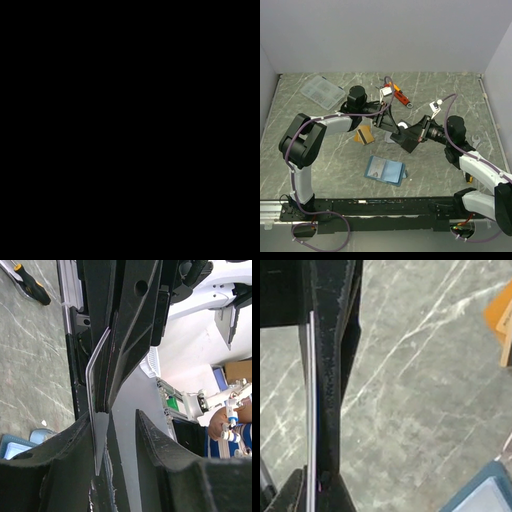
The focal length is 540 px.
Prompt: Estimate depth: the point at <322, 299>. Use inches. Leave out the unit.
Response: 5.8

Prompt: How far off is the point at <286, 382> from whoever took this picture, in inches? Leave out the unit.
Response: 25.6

Prompt: Give me the range from the camera to the point at <337, 409>. Use inches. Leave out the unit.
Response: 5.9

Prompt: How far is the point at <322, 299> away from the point at <337, 409>, in inches? Leave out the unit.
Response: 1.2

Prompt: What depth does the camera see the point at <456, 487> at, in inches? Leave out the unit.
Response: 14.7

Prompt: what is the distance from camera to the point at <281, 349> minus the distance to the point at <369, 433>
Use inches. Leave out the unit.
Response: 8.4

